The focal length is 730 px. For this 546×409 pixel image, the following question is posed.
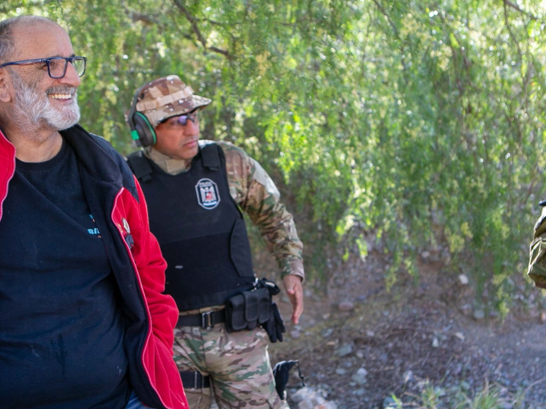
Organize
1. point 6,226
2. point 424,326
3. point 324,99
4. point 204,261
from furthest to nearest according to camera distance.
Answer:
point 424,326
point 324,99
point 204,261
point 6,226

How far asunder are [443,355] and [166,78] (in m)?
4.13

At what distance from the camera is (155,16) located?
203 inches

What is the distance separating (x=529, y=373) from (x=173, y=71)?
3885 millimetres

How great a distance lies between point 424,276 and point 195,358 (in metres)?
4.62

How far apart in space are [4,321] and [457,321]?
5634 millimetres

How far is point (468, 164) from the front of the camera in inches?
180

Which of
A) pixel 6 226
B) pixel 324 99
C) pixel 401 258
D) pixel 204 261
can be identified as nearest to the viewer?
pixel 6 226

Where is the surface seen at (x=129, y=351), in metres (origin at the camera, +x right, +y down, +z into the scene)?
(-0.38, 0.39, 1.90)

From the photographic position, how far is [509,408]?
534 centimetres

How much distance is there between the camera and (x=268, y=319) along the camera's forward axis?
305 cm

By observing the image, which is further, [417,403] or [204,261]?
[417,403]

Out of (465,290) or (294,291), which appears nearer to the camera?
(294,291)

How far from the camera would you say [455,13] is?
4518mm

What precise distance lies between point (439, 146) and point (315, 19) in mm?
1115

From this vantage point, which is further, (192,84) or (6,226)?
(192,84)

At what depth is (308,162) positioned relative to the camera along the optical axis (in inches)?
187

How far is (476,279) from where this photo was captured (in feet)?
16.8

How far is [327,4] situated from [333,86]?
496 millimetres

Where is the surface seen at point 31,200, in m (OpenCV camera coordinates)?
(-0.60, -0.01, 1.79)

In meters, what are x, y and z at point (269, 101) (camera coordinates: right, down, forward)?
(-0.02, -0.62, 4.46)

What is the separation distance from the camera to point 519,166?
15.1 ft

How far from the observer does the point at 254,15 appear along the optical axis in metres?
4.10
